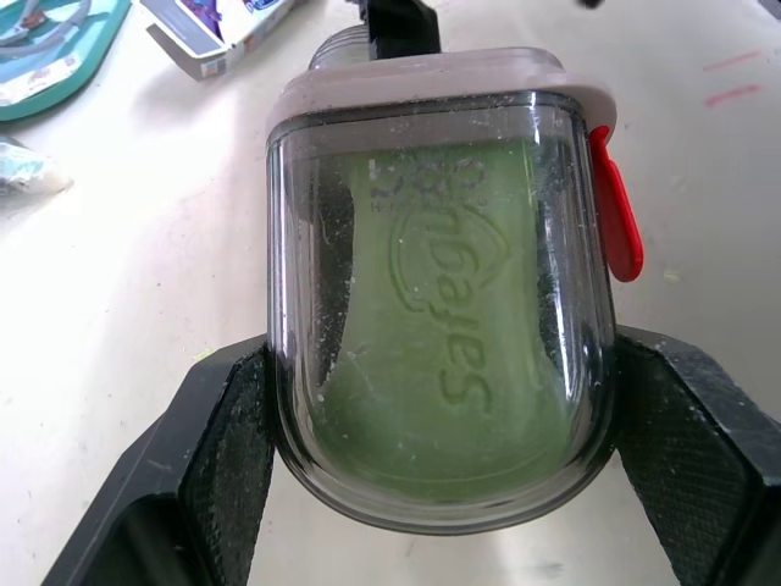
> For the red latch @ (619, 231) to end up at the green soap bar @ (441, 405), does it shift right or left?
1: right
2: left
2
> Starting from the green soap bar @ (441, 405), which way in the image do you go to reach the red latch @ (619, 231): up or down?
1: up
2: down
1
